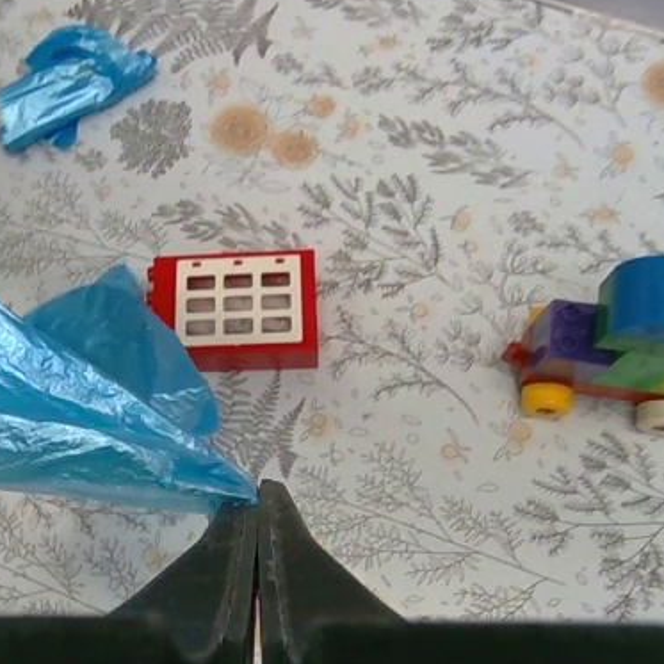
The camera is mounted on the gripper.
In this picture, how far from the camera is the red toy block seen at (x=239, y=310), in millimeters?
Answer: 404 millimeters.
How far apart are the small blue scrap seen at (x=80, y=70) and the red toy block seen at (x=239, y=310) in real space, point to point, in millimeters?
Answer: 213 millimeters.
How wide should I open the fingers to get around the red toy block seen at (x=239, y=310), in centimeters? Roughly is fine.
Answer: 9 centimeters.
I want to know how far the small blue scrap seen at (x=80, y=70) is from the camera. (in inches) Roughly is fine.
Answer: 18 inches.
